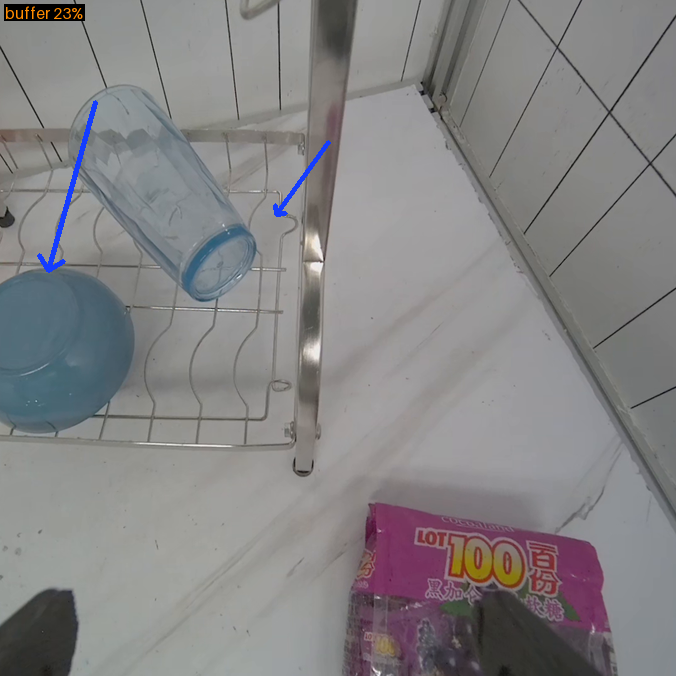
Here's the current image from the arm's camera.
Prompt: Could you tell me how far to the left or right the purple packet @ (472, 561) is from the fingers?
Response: right: 11.0cm

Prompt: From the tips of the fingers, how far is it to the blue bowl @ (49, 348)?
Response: 23.3cm

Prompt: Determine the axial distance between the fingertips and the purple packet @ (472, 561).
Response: 11.1cm

